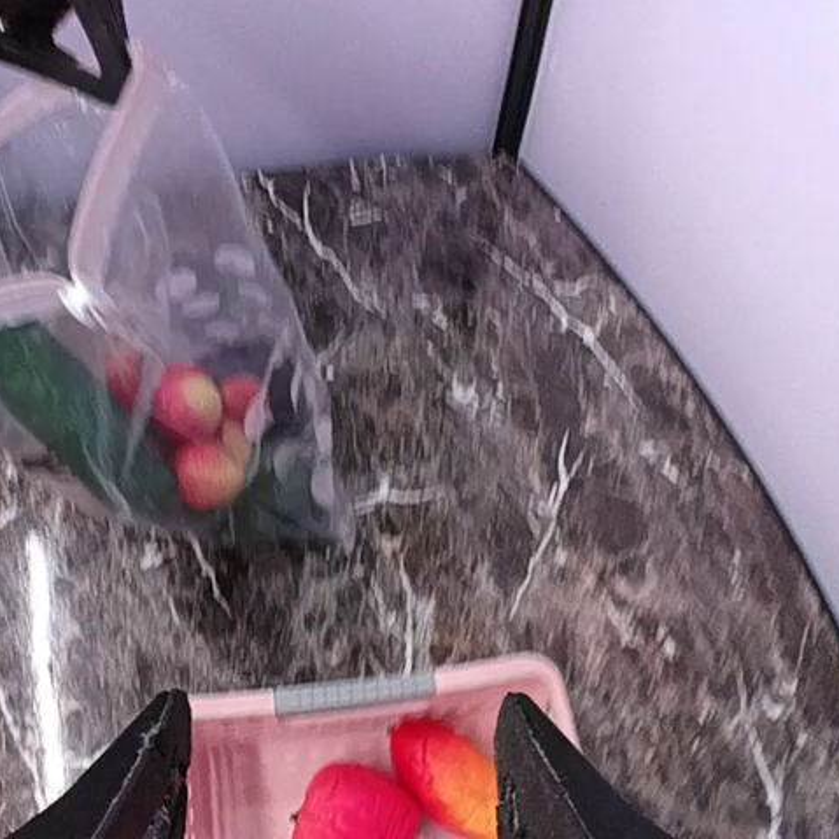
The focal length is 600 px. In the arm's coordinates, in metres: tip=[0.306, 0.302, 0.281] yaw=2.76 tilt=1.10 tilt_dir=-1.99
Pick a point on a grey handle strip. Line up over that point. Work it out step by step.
Grey handle strip: pixel (351, 694)
Spot straight below the gripper: (313, 784)
Offset right in the picture ≈ 0.017 m
Offset up in the picture ≈ 0.043 m
Picture right, in the arm's axes = (cos(yaw), sin(yaw)) = (cos(2.76), sin(2.76)) = (-0.928, 0.372)
Picture up, in the arm's axes = (-sin(yaw), cos(yaw)) = (-0.372, -0.928)
Move = offset right · picture right + offset up · picture up = 0.017 · (-0.928, 0.372) + 0.043 · (-0.372, -0.928) = (-0.032, -0.034) m
New position = tip + move = (0.306, 0.302) + (-0.032, -0.034) = (0.274, 0.268) m
Length of the move = √((-0.032)² + (-0.034)²) = 0.047 m
Lined up already (within 0.02 m)? 0.047 ≥ 0.02, so no
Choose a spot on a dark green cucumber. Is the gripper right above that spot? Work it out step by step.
Dark green cucumber: pixel (67, 408)
Spot straight below the gripper: (313, 784)
Offset right in the picture ≈ -0.106 m
Offset up in the picture ≈ 0.125 m
Picture right, in the arm's axes = (cos(yaw), sin(yaw)) = (cos(2.76), sin(2.76)) = (-0.928, 0.372)
Picture up, in the arm's axes = (-sin(yaw), cos(yaw)) = (-0.372, -0.928)
Move = offset right · picture right + offset up · picture up = -0.106 · (-0.928, 0.372) + 0.125 · (-0.372, -0.928) = (0.052, -0.155) m
New position = tip + move = (0.306, 0.302) + (0.052, -0.155) = (0.358, 0.147) m
Length of the move = √(0.052² + (-0.155)²) = 0.163 m
Lined up (within 0.02 m)? 0.163 ≥ 0.02, so no
